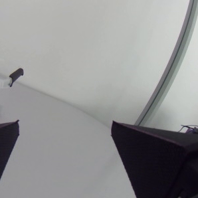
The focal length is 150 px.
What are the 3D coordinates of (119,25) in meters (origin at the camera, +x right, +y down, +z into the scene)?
(0.128, -0.401, 0.770)

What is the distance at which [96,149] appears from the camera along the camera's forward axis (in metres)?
0.569

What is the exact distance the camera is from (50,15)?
64.9 cm

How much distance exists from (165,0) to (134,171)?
106.5 cm

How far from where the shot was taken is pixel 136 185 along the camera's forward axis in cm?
7.3

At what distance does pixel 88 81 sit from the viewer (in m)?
0.849

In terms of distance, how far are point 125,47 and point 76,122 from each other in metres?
0.497

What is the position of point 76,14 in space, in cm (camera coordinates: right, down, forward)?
(-10.2, -43.4, 68.4)

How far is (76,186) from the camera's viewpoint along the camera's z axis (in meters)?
0.350

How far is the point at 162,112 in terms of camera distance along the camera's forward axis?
1.112 m

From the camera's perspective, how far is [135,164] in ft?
0.249

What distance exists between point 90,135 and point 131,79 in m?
0.457

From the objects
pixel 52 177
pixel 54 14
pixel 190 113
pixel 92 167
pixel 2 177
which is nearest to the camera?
pixel 2 177

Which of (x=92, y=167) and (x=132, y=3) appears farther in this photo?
(x=132, y=3)

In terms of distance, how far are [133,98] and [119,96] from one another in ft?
0.345

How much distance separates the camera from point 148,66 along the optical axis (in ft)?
3.023

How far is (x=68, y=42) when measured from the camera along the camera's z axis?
2.398 ft

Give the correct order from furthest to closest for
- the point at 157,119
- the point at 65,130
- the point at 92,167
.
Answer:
the point at 157,119, the point at 65,130, the point at 92,167

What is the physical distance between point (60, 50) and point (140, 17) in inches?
20.18

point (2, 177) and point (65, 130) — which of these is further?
point (65, 130)

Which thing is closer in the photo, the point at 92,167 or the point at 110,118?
the point at 92,167

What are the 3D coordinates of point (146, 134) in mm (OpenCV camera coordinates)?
(23, 17, 70)

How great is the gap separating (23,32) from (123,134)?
0.767 meters
